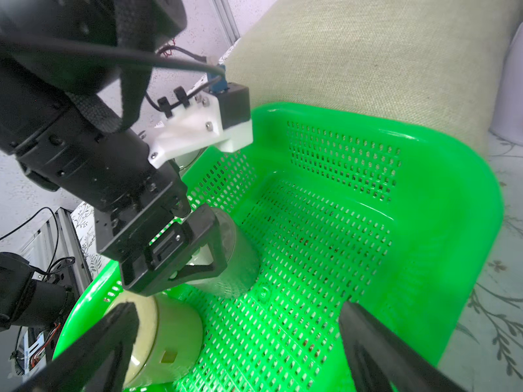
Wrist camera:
Q: How far is the cream canister at 171,336 from the tool's pointing line, up or down, in the wrist camera image?
a: 131 mm down
b: 131 mm up
A: a
Q: Operator check: the cream canister at 171,336 left or right of TCP?
a: left
b: right
A: a
Q: Report the distance the cream canister at 171,336 lies ahead of the fingertips along the gripper's heading.
a: 73 mm
b: 155 mm
A: a
